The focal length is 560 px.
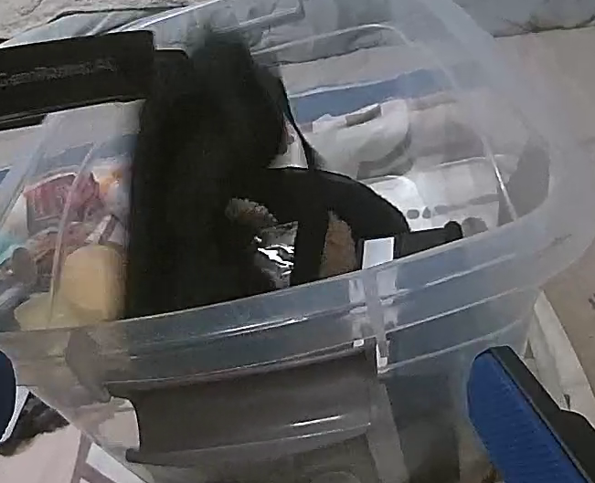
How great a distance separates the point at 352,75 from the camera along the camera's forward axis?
731mm

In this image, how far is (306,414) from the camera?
0.173m

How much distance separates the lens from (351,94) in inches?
26.57

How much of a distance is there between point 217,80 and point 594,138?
418 mm

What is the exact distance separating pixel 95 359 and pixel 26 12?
0.924 metres

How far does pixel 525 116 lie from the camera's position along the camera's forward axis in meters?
0.195

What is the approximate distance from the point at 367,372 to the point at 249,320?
4.4 centimetres

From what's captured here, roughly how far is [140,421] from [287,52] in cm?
37.6

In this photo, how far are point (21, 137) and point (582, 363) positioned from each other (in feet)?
2.867

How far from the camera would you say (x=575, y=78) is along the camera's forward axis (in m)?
0.616

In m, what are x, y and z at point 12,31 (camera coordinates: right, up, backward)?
(-0.506, 0.371, -0.863)

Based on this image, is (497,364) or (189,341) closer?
(497,364)

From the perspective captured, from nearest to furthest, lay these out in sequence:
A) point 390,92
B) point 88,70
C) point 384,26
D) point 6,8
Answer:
1. point 88,70
2. point 384,26
3. point 390,92
4. point 6,8

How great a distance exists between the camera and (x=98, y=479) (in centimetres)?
34.5

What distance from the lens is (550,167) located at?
172mm

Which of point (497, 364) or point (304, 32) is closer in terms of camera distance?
point (497, 364)

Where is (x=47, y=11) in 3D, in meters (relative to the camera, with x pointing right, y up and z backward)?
(-0.434, 0.400, -0.857)

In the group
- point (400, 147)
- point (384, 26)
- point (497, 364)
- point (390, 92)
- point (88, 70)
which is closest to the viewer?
point (497, 364)

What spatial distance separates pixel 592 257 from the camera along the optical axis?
408 mm

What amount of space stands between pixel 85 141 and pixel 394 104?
35.4cm

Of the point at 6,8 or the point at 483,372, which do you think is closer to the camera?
the point at 483,372

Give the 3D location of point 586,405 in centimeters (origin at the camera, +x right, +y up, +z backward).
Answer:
(18.2, -10.5, -31.1)

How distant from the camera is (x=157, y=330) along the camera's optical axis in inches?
6.63
